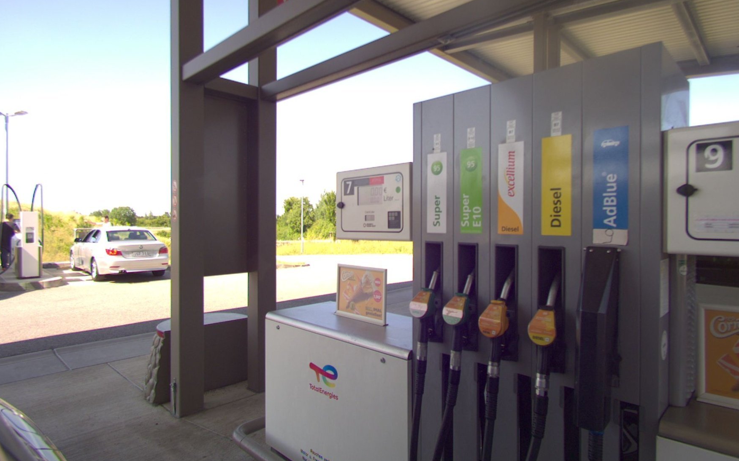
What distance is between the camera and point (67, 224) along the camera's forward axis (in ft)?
147

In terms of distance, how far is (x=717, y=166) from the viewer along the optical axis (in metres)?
1.05

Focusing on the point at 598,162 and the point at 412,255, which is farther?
the point at 412,255

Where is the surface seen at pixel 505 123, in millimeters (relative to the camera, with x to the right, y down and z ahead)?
(507, -391, 1579)

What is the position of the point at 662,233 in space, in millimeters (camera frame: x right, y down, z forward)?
(852, 7, 1242)

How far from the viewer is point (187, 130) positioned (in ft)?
10.6

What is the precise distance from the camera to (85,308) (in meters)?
7.75

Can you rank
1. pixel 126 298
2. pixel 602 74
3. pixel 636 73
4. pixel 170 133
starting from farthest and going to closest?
pixel 126 298 > pixel 170 133 > pixel 602 74 > pixel 636 73

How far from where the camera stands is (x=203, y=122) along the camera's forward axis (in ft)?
11.2

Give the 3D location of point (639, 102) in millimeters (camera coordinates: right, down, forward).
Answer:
(749, -347, 1177)

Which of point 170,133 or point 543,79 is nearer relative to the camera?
point 543,79

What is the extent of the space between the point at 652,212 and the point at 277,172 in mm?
3249

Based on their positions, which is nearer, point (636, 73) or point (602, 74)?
point (636, 73)

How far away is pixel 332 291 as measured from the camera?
9.73m

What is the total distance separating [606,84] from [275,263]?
3117mm

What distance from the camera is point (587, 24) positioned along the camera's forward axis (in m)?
1.25

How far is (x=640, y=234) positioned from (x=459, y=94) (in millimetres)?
752

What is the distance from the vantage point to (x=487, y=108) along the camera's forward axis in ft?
5.02

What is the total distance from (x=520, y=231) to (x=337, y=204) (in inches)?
36.0

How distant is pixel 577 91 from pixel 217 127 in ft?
10.2

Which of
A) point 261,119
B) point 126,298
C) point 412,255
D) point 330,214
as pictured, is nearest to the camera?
point 330,214

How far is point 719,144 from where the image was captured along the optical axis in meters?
1.16

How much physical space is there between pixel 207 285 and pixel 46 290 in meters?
3.65
